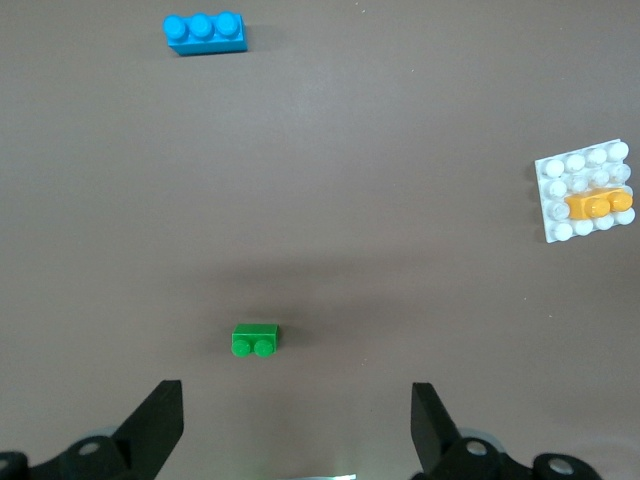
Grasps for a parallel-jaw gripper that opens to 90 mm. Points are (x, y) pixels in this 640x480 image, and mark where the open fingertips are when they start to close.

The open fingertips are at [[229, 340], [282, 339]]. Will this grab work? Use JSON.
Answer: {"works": true}

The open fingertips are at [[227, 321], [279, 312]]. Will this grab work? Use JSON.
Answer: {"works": false, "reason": "misses"}

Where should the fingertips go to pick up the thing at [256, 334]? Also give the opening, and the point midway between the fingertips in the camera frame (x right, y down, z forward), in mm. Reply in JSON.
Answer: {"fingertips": [[228, 346], [286, 331]], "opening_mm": 89, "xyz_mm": [-98, 141, 577]}

